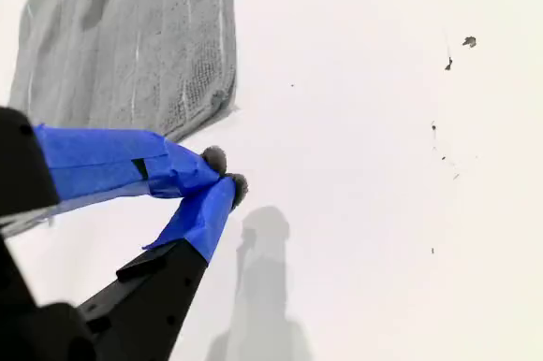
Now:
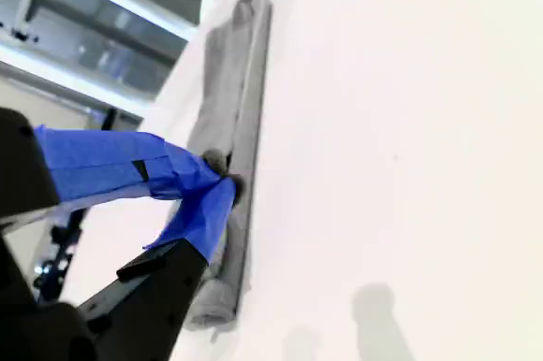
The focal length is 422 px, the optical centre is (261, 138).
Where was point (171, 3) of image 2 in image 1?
out of view
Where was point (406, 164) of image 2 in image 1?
[309, 96]
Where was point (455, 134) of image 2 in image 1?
[363, 79]
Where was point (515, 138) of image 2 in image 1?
[415, 101]
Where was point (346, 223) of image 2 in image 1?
[238, 141]
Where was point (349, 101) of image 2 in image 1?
[270, 8]
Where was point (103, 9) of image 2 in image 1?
out of view
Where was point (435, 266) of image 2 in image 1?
[309, 204]
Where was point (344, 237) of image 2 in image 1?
[233, 154]
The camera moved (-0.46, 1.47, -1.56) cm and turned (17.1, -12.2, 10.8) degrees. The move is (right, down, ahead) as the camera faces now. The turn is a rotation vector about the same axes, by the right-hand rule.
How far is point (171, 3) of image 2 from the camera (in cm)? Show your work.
In image 1: out of view, so can't triangulate
Estimated depth ≈ 221.1 cm
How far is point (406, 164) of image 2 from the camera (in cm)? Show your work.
In image 1: (309, 96)
Lens distortion: small
Without the rotation = (309, 96) rotated by (-17.1, 12.2, -10.8) degrees = (408, 206)
Disparity in y = 206 − 164 = 42 px
Pixels from centre = 206 − 138 = 68 px
Depth = (focal length × move down − pixels from centre × move ahead) ÷ disparity = (422 × 1.47 − 68 × (-1.56)) ÷ 42 = (620.34 − (-106.08)) ÷ 42 = 726.42 ÷ 42 = 17.3 cm
